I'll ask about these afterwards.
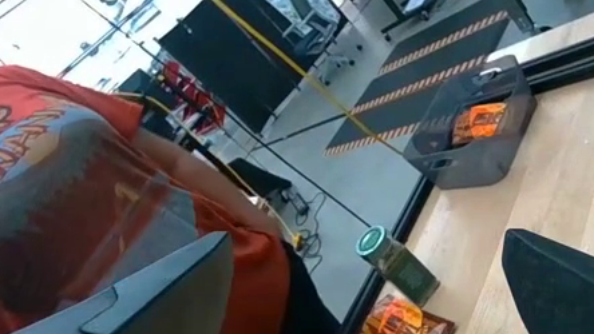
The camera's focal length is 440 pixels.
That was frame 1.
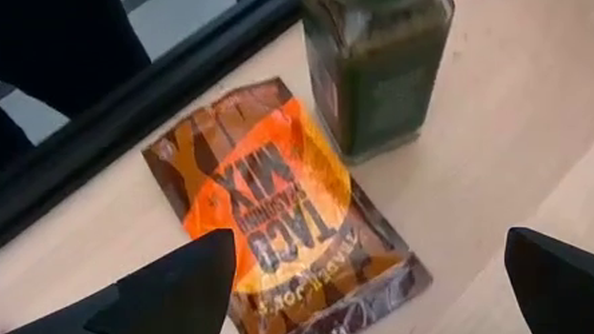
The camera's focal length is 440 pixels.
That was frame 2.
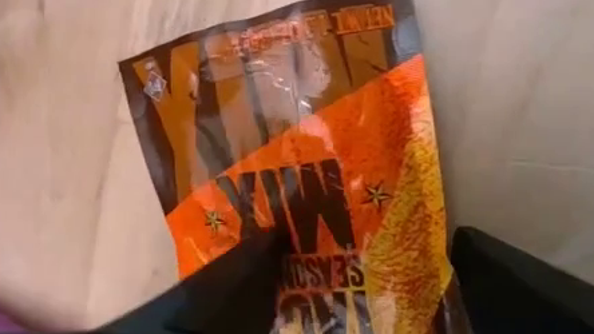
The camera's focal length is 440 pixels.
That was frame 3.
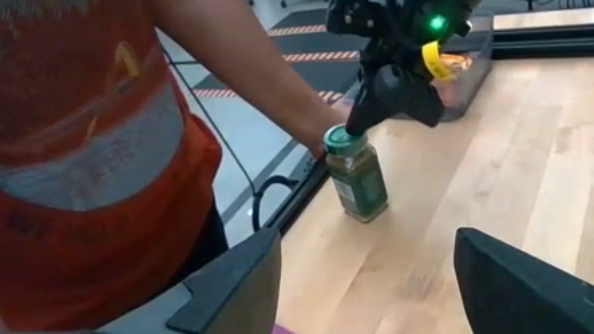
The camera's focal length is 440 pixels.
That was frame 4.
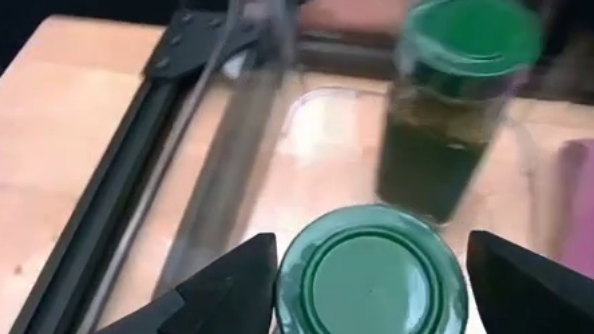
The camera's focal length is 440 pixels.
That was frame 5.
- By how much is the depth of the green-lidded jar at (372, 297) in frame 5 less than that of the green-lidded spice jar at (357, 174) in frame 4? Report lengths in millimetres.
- 383 mm
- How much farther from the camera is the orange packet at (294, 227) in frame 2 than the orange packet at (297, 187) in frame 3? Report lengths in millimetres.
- 88 mm
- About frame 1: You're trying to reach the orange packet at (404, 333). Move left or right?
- right
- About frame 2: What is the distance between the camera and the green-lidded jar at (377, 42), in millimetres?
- 131 mm
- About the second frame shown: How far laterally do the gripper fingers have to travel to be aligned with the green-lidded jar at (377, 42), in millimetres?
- right: 5 mm
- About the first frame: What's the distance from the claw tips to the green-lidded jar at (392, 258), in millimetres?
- 411 mm
